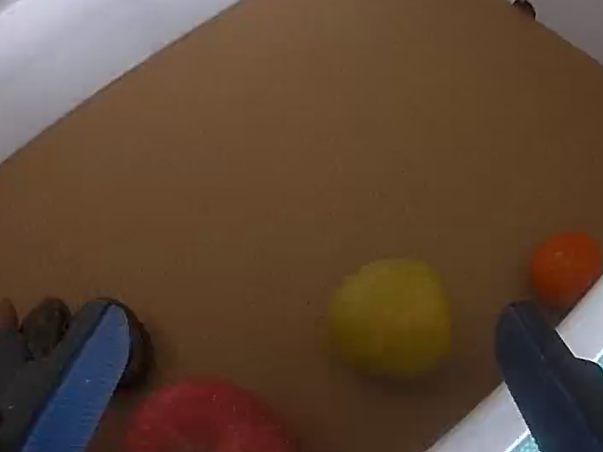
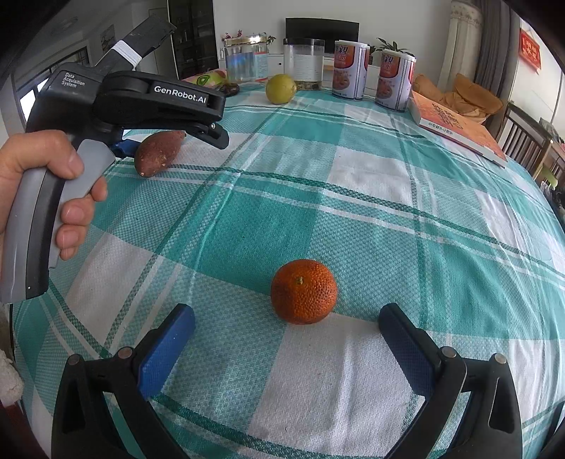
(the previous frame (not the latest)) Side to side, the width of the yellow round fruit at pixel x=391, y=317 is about 4.8 cm.
